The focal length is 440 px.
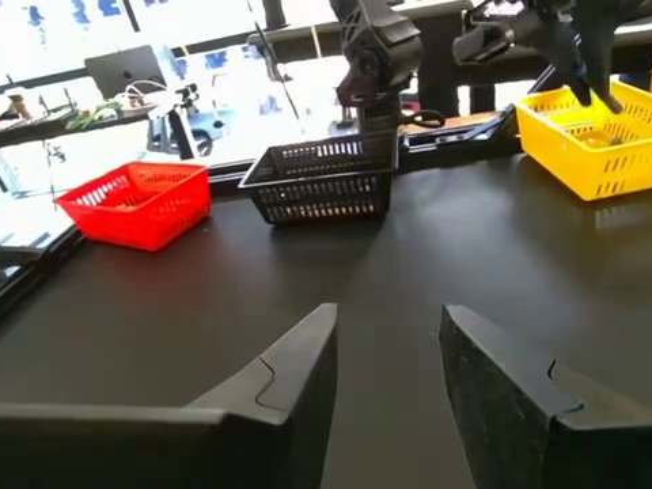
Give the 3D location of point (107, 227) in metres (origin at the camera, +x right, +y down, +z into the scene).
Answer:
(-0.233, -0.018, 0.474)

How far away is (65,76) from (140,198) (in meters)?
2.952

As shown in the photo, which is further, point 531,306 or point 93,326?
point 93,326

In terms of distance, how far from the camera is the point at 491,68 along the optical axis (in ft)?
2.485

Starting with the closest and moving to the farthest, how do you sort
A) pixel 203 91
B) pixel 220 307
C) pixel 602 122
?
pixel 220 307, pixel 602 122, pixel 203 91

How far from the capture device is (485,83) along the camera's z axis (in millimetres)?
784

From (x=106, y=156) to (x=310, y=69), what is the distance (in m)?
2.716

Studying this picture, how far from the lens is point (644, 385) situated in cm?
22.3

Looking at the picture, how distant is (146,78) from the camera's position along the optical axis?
2032mm

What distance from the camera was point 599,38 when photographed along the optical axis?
36.4 centimetres

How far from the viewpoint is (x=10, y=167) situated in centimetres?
342.8

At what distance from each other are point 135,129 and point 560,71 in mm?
3056

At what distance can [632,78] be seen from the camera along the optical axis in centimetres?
67.6

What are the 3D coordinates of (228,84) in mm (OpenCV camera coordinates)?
(-601, -988, 2739)

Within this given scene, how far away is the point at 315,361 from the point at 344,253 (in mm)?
318

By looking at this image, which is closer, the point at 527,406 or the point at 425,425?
the point at 527,406

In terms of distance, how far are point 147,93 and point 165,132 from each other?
27.85 inches

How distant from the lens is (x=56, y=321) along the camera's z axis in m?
0.385

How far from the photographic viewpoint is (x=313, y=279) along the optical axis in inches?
14.40

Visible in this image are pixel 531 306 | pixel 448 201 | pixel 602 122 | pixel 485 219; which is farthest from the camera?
pixel 602 122

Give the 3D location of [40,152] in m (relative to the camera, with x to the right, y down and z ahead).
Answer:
(-2.178, -0.698, 3.371)

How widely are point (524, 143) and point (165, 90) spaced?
6.300ft

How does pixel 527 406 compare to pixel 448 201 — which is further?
pixel 448 201
